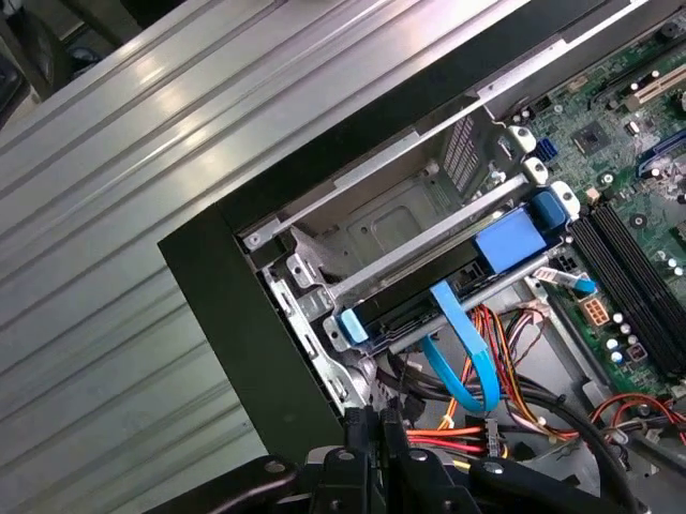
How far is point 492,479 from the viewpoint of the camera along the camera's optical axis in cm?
10.2

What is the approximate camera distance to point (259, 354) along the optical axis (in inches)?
7.52

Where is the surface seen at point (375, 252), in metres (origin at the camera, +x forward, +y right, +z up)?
(0.357, 0.027, 0.009)

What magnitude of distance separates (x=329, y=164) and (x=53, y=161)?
35.6cm

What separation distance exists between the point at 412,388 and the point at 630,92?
277 mm

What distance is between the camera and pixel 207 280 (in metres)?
0.197

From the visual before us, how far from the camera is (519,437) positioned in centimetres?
33.1

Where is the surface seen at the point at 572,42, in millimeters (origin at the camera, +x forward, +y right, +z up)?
(188, 103, 99)

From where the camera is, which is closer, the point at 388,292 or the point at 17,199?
the point at 388,292

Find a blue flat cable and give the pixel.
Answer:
(482, 371)

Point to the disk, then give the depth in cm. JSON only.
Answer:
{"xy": [515, 239], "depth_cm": 19.4}

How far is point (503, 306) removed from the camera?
1.112 feet

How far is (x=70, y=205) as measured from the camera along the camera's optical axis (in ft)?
1.327

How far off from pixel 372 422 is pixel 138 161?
0.355 m

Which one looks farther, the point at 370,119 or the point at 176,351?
the point at 176,351

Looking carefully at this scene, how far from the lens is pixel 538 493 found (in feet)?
0.318

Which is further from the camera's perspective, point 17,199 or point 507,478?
point 17,199

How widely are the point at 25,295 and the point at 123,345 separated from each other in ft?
0.379

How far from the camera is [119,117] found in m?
0.404
